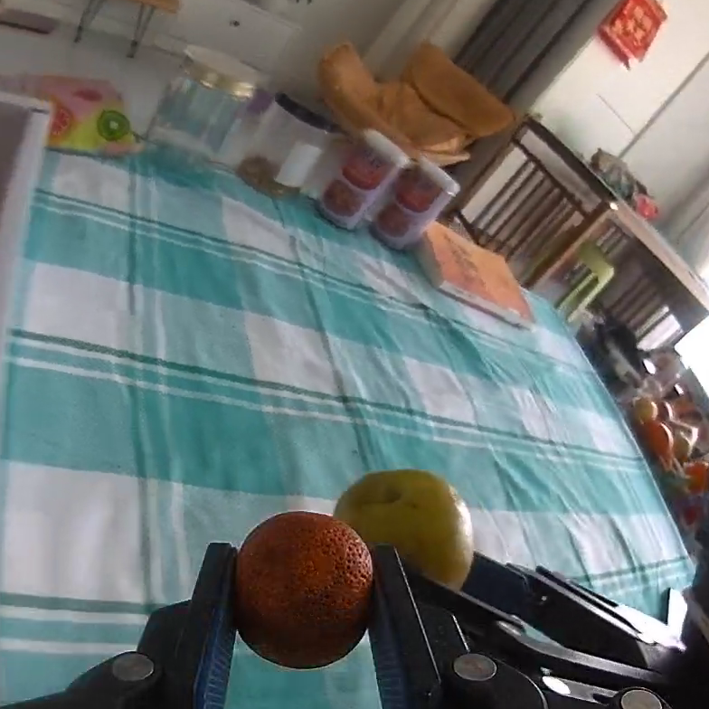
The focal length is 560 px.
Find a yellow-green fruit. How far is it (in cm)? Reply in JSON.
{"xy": [417, 514], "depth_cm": 17.4}
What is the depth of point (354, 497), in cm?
18.3
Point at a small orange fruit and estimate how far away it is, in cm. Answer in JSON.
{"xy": [306, 571], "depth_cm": 10.3}
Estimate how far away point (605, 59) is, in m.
2.01
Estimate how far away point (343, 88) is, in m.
1.85
